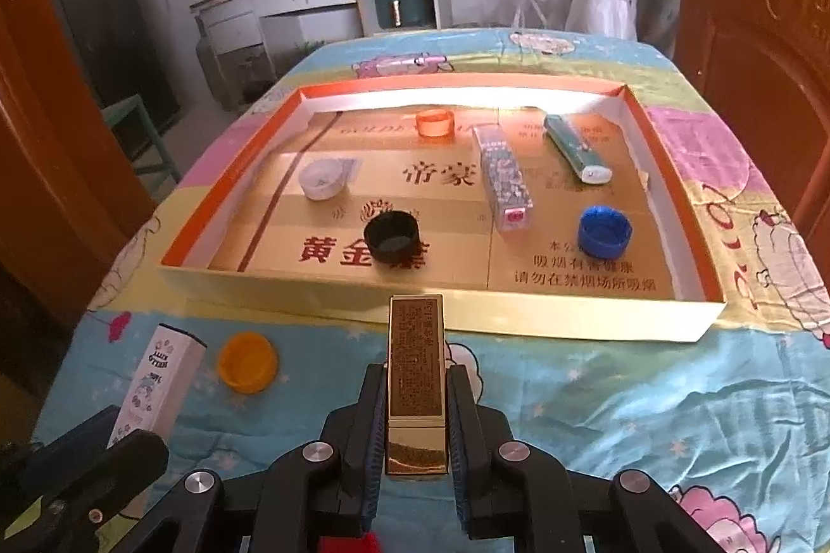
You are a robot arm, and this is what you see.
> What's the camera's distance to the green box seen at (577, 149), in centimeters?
23.5 cm
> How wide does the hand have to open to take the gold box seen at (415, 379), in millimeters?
17 mm
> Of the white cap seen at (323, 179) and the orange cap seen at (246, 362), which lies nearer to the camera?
the orange cap
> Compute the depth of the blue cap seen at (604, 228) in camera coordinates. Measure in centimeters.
20.2 cm
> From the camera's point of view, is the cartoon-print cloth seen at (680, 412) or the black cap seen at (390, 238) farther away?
the black cap
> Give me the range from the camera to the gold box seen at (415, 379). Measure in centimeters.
11.3 cm
